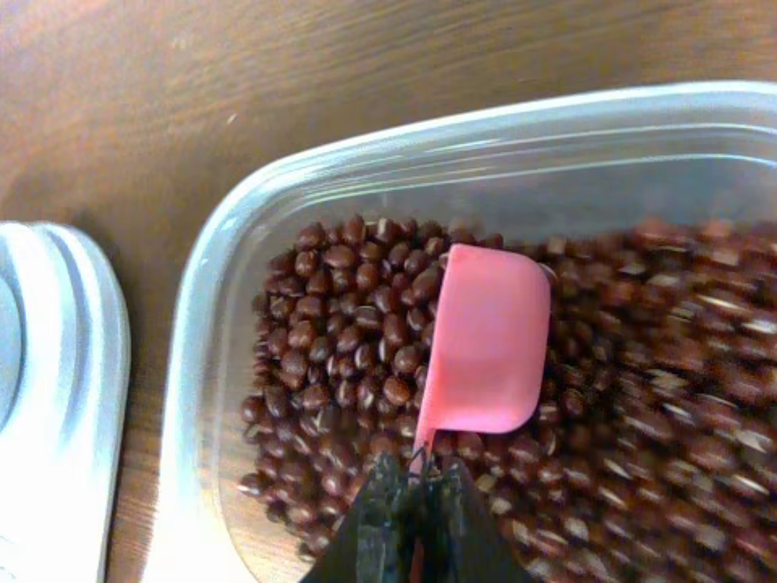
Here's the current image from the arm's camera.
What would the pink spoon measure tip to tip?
1.5 inches
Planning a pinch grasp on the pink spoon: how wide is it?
0.9 inches
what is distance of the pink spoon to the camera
4.3 inches
